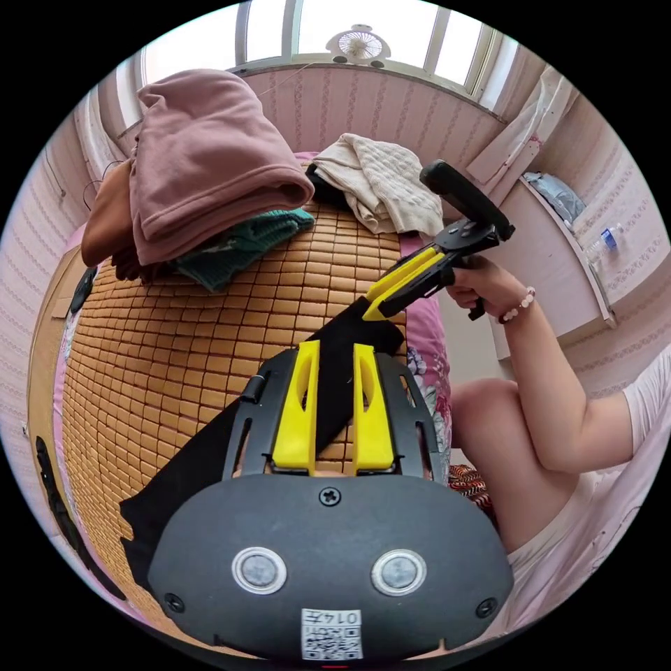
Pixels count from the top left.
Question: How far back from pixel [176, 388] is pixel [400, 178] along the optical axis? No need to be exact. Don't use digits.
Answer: one hundred three millimetres

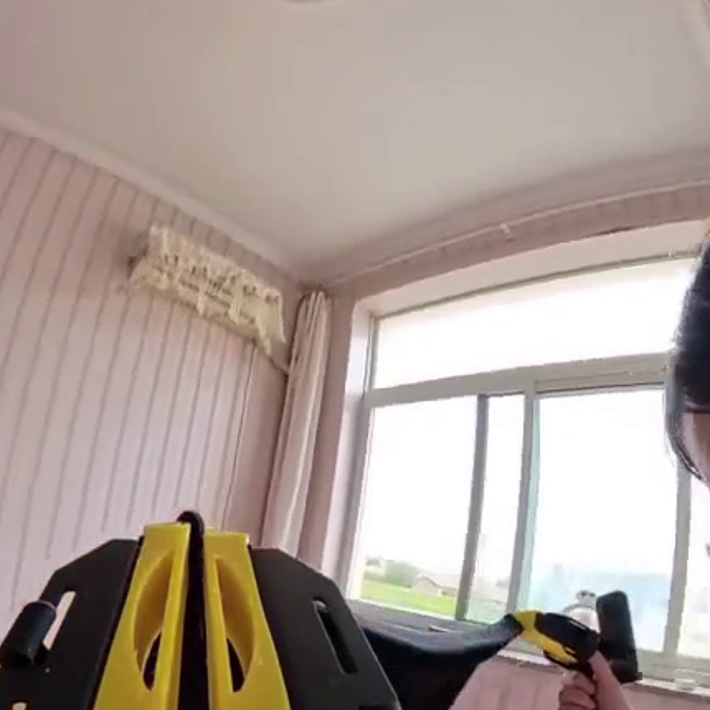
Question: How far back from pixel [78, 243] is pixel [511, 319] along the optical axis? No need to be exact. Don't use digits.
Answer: seven hundred thirty-five millimetres

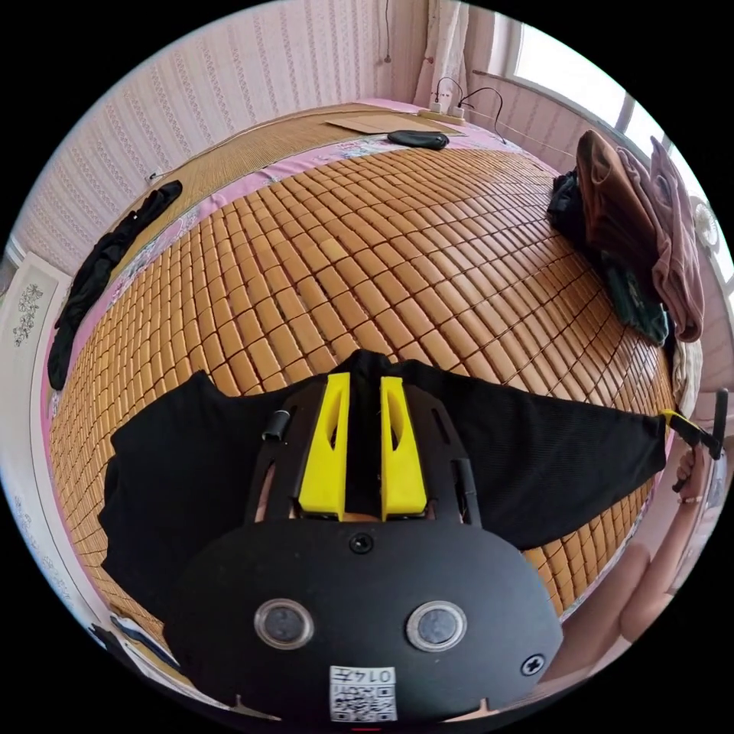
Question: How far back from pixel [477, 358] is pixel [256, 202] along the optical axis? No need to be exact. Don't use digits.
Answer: eighty-seven millimetres

